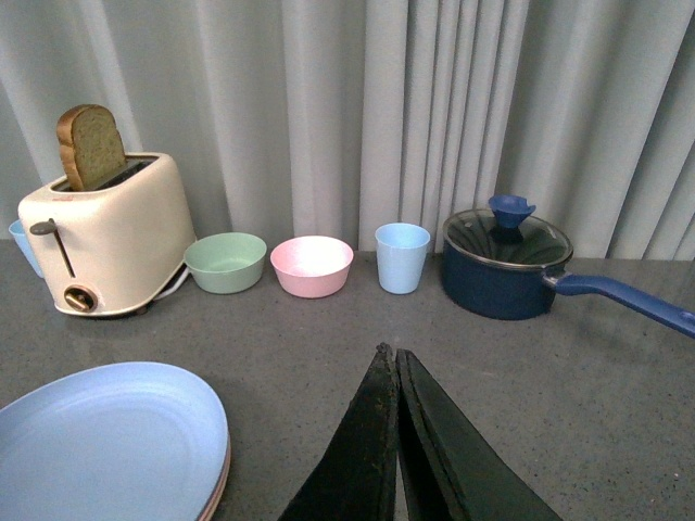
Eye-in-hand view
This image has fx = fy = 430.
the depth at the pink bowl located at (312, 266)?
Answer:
66.3 cm.
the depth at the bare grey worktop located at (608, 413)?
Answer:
43.2 cm.
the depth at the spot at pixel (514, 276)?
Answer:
52.4 cm.
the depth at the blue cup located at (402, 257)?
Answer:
57.5 cm.
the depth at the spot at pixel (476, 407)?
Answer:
43.8 cm.
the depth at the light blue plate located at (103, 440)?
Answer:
38.0 cm.
